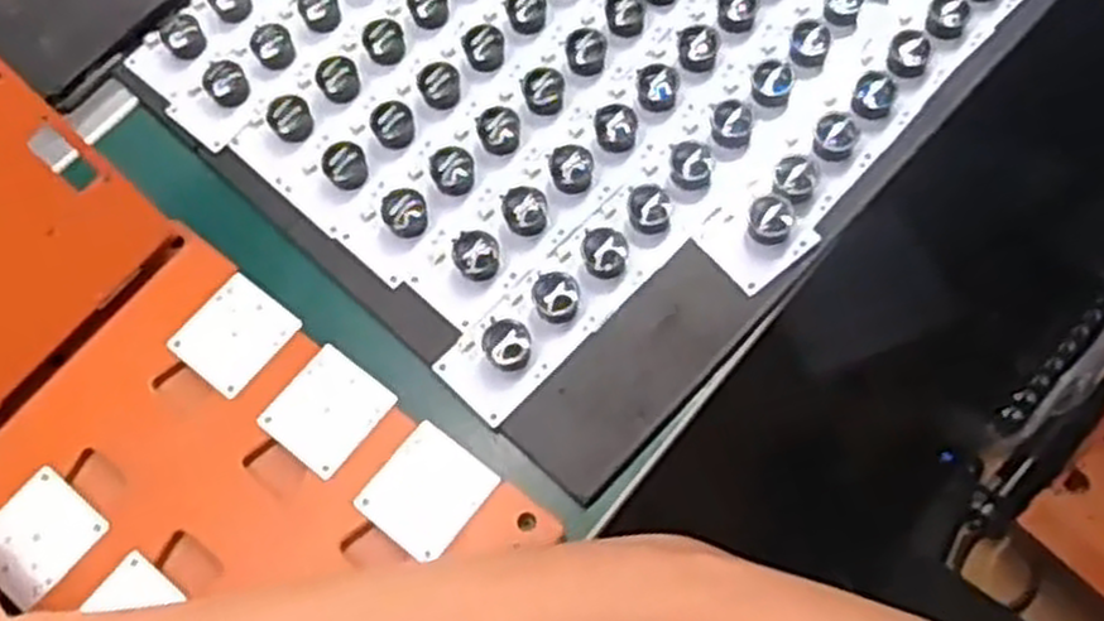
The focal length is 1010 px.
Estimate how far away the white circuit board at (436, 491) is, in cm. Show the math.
Opposite edges: (464, 448), (390, 538)
Real size ≈ 5.0 cm
Size in pixels = √((464 - 390)² + (538 - 448)²) = 117 px
Depth = focal length × real size / size in pixels = 1010 × 5.0 / 117 = 43.2 cm
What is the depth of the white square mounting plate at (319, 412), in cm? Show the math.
Opposite edges: (362, 368), (289, 452)
Real size ≈ 5.0 cm
Size in pixels = √((362 - 289)² + (452 - 368)²) = 111 px
Depth = focal length × real size / size in pixels = 1010 × 5.0 / 111 = 45.5 cm
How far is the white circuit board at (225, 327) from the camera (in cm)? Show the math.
Opposite edges: (270, 296), (197, 375)
Real size ≈ 5.0 cm
Size in pixels = √((270 - 197)² + (375 - 296)²) = 108 px
Depth = focal length × real size / size in pixels = 1010 × 5.0 / 108 = 46.8 cm
